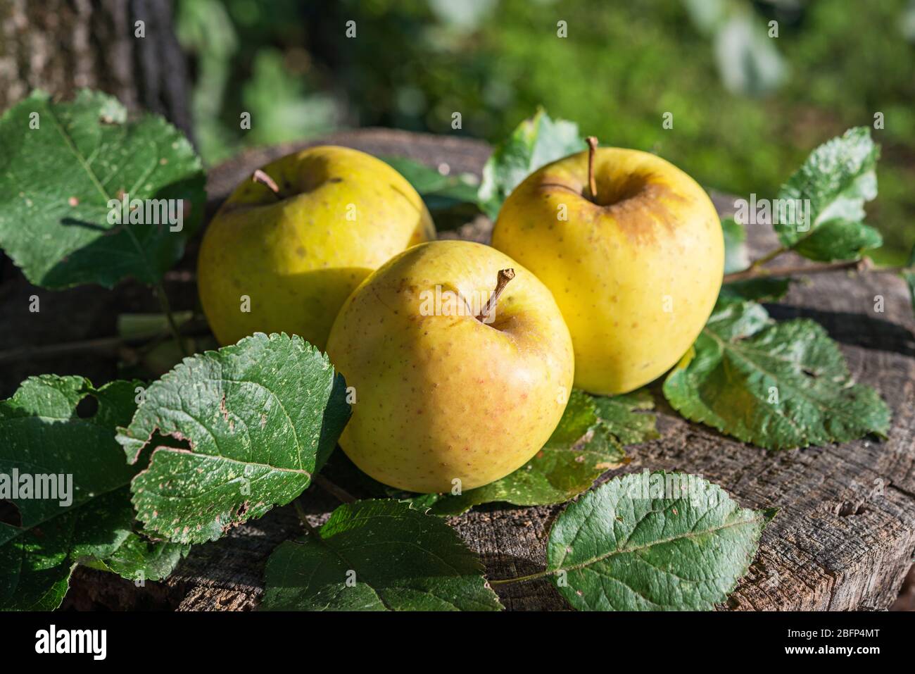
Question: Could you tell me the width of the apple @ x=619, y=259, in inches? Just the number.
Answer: 2.8

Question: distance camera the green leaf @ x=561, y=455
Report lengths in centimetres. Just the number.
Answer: 39.9

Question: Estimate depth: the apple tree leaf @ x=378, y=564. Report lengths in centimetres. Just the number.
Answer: 35.4

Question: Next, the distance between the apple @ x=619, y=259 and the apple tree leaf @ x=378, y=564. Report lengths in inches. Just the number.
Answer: 4.5

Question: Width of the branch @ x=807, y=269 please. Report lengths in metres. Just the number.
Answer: 0.003

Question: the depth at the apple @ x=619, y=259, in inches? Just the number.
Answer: 15.2

